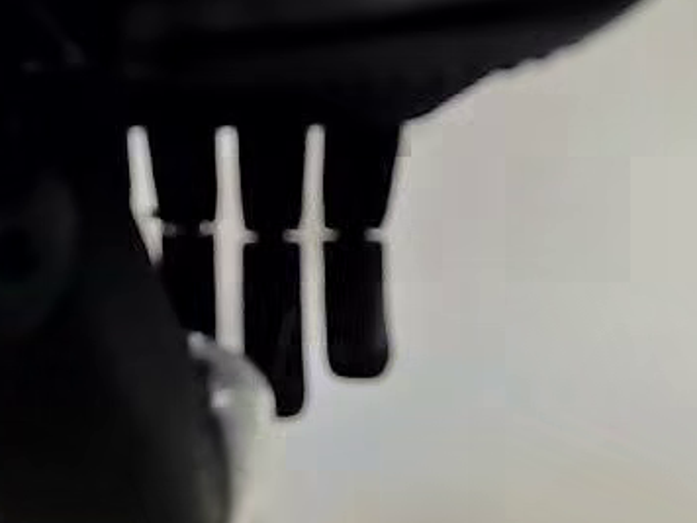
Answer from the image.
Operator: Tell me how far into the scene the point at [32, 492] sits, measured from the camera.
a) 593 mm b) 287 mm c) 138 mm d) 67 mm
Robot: d)
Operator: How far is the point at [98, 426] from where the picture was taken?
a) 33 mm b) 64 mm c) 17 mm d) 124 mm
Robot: b)
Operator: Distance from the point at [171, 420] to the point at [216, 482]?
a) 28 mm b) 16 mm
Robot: b)
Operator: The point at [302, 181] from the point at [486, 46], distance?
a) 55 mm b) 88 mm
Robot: a)
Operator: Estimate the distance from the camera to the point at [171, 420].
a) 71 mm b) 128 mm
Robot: a)
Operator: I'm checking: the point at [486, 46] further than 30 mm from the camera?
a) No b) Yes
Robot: b)
